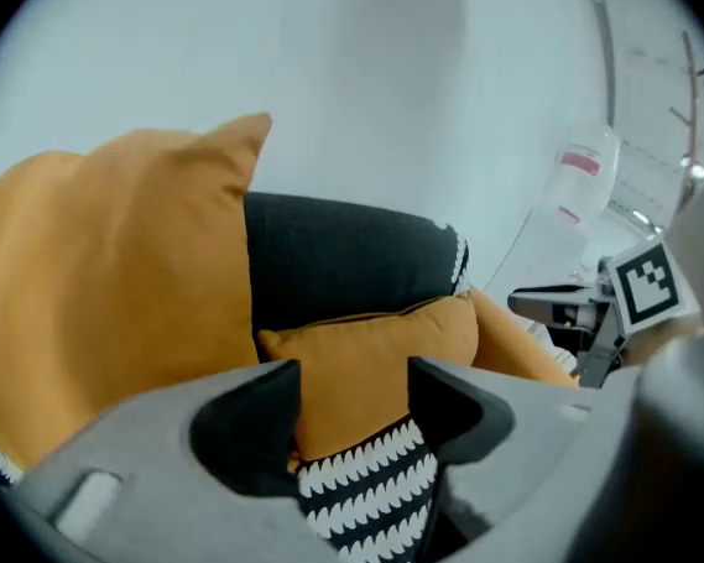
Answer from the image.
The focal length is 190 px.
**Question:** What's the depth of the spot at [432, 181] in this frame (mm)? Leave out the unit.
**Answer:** 299

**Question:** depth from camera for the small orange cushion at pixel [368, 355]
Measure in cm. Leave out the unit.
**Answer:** 19.2

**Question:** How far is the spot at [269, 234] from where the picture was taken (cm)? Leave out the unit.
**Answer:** 18.8

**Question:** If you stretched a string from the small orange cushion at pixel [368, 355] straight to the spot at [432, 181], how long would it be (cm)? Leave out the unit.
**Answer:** 31.3

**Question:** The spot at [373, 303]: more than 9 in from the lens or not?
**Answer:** Yep

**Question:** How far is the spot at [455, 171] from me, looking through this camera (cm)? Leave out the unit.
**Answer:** 30.5

